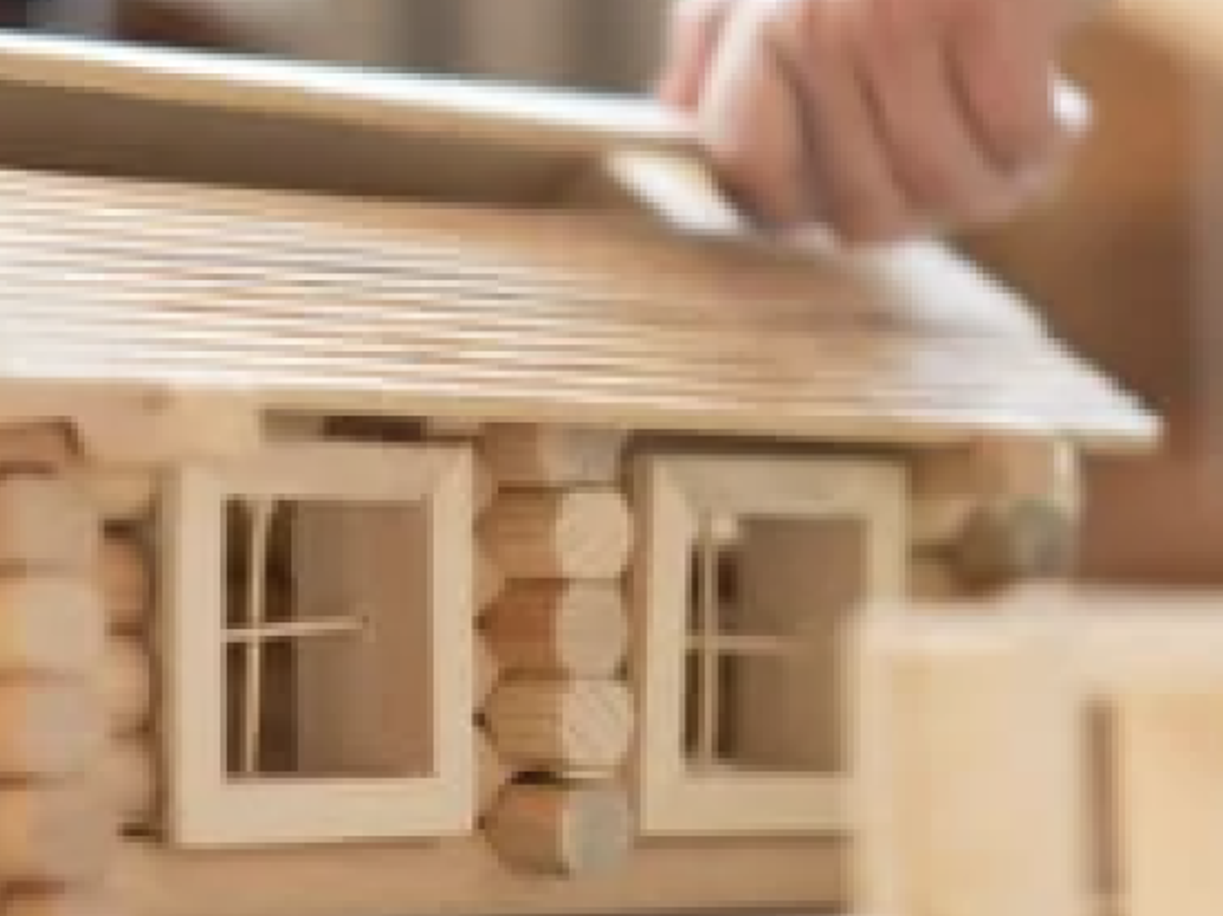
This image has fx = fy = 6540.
[request] What distance separates the wooden window frame at (207, 636) from the camera?
A: 1048 mm
B: 2255 mm
C: 487 mm
[reply] A
[request] Compute the depth of point (310, 101) in camera coordinates.
A: 2301 mm
B: 1106 mm
C: 3318 mm
D: 1595 mm
[reply] B
[request] please estimate depth for point (932, 697)
A: 1756 mm
B: 448 mm
C: 887 mm
[reply] C
[request] Please tell me the depth of point (207, 230) as seen from the camera.
A: 1079 mm
B: 3653 mm
C: 1985 mm
D: 586 mm
[reply] A
